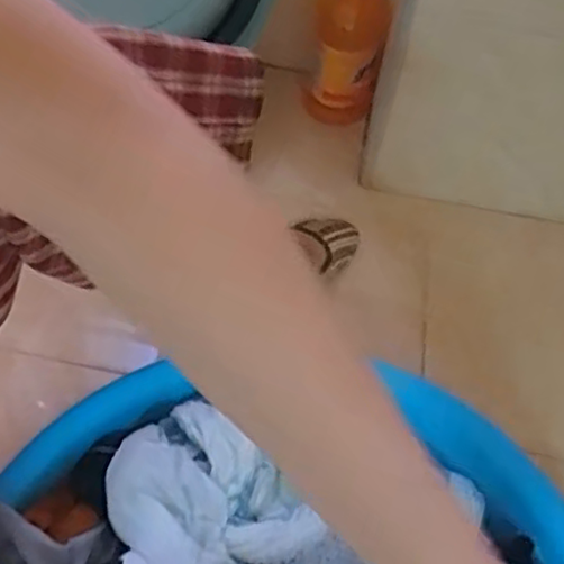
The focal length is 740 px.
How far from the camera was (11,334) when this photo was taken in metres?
0.838

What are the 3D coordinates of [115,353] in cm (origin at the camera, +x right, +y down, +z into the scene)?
(-18.8, 7.8, 84.7)

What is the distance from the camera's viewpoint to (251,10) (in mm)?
915

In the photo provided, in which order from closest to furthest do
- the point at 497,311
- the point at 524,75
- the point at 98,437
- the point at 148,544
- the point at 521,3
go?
the point at 148,544
the point at 98,437
the point at 521,3
the point at 524,75
the point at 497,311

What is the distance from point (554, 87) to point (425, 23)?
17.3 centimetres

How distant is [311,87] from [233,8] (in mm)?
192

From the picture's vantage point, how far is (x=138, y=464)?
57.2 cm

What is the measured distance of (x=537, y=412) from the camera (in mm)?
874

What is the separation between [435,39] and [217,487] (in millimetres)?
582

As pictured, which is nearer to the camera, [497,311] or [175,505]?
[175,505]

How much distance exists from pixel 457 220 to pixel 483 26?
11.29 inches

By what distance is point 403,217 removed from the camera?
3.363 feet

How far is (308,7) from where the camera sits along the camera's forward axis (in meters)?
0.985

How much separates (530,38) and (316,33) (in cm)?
29.8

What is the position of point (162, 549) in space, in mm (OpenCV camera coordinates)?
(-86, 190, 558)

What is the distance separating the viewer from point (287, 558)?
23.65 inches

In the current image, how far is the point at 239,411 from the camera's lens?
0.292m

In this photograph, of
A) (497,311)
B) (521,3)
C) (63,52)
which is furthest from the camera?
(497,311)

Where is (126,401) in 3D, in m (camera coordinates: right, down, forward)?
(-0.132, 0.099, 0.642)

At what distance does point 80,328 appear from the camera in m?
0.853

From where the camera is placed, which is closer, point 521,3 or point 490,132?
point 521,3

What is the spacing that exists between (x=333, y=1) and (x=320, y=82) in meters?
0.125

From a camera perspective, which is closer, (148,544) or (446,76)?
(148,544)
